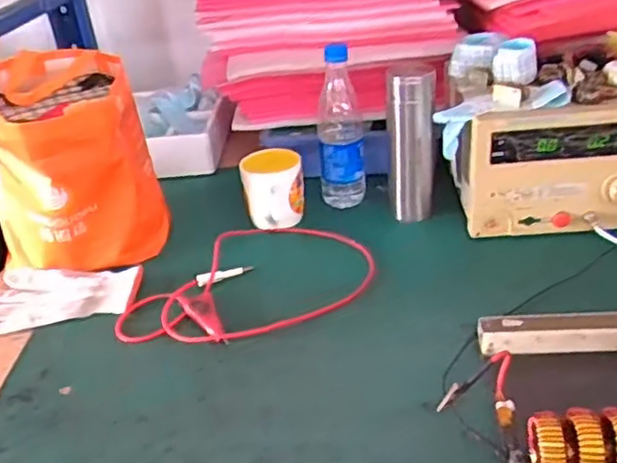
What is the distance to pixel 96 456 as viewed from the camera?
22.76 inches

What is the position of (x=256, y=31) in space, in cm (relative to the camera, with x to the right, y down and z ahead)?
(-8.2, -31.8, 102.4)

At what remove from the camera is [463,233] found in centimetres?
85.1

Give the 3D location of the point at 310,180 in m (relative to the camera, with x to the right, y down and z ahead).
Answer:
(0.003, -0.077, 0.969)

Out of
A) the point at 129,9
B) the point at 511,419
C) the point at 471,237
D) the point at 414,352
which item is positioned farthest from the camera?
the point at 129,9

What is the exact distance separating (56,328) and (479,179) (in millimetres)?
535

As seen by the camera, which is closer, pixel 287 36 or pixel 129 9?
pixel 287 36

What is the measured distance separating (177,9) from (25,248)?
65.8cm

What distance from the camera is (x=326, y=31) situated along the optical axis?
100.8 centimetres

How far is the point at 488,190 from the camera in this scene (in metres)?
0.797

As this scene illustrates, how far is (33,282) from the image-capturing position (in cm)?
81.5

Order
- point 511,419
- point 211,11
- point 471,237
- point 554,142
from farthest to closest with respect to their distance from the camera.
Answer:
point 211,11
point 471,237
point 554,142
point 511,419

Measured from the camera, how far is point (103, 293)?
30.83 inches

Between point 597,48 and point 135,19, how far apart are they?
0.887 metres

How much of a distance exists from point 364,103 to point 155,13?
608mm

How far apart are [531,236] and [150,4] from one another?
892mm

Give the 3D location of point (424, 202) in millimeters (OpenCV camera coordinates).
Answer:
(160, -40, 884)

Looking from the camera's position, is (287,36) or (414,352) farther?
(287,36)

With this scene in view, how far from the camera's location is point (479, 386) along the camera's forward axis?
0.589 meters

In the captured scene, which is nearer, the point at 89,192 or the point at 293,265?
the point at 89,192

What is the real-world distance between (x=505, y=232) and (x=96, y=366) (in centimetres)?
51.8

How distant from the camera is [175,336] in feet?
2.323

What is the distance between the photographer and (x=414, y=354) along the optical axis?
0.665 meters
